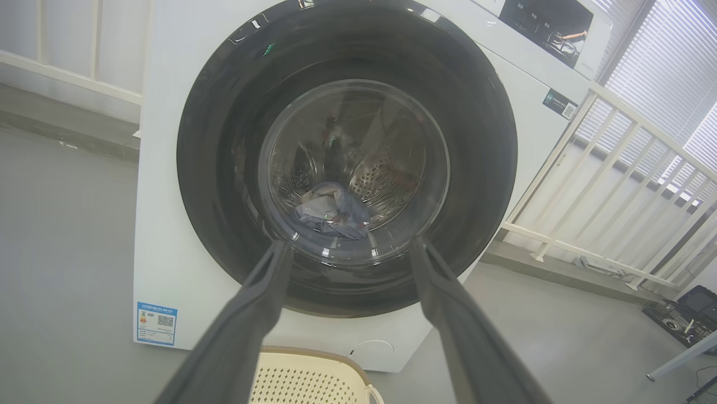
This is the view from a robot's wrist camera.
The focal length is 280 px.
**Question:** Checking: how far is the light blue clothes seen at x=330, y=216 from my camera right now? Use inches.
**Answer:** 19.7in

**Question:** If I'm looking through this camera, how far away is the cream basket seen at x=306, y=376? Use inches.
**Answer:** 19.1in

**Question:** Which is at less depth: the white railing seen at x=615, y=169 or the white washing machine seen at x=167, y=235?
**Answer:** the white washing machine

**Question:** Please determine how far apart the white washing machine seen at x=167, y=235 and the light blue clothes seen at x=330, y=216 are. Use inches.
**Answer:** 10.0in

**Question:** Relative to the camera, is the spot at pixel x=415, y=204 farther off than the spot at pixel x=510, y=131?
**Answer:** yes

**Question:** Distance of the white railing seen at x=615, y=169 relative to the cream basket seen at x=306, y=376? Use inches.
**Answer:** 62.6in

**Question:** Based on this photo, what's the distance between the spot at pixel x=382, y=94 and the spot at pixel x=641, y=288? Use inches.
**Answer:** 74.5in

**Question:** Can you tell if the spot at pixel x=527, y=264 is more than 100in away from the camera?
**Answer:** no

